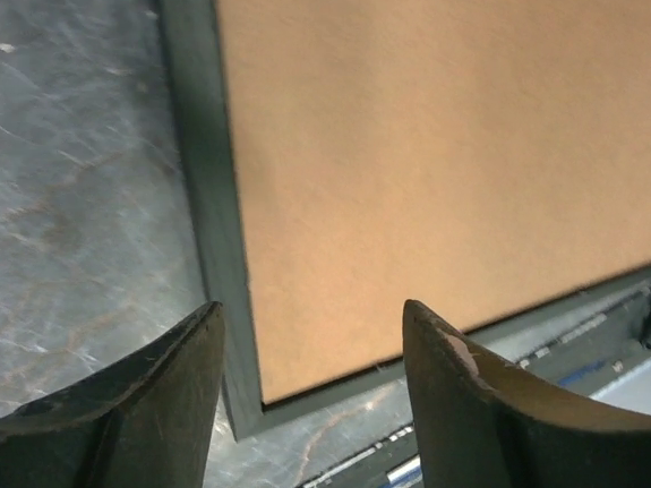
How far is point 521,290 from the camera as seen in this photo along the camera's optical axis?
11.76 inches

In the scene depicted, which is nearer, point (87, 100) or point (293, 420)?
point (87, 100)

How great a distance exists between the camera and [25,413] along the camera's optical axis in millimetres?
69

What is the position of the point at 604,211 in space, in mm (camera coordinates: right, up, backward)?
(166, 19, -292)

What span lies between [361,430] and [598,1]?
0.869 ft

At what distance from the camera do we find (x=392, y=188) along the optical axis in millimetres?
216

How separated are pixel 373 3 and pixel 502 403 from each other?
145mm

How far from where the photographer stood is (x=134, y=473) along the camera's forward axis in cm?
7.4

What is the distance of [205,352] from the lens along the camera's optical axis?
0.389 ft

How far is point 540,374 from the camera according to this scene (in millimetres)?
382

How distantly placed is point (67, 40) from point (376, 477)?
33.8 centimetres

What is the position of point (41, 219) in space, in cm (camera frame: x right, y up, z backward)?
(-9.4, 0.8, -15.9)

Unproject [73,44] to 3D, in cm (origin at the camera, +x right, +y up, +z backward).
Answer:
(-7.2, 5.7, -13.8)

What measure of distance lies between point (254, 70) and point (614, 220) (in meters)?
0.249

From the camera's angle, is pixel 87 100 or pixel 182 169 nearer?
pixel 87 100

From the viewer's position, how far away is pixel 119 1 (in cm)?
13.8

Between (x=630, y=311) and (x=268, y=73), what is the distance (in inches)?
14.31

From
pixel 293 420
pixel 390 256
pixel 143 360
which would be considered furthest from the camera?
pixel 293 420

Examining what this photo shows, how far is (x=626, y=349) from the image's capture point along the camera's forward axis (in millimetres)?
429

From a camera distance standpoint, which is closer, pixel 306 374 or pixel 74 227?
pixel 74 227

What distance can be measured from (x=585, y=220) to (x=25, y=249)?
285mm

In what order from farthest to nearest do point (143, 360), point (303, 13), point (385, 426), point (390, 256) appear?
point (385, 426) → point (390, 256) → point (303, 13) → point (143, 360)

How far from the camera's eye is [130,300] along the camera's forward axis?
0.624 ft
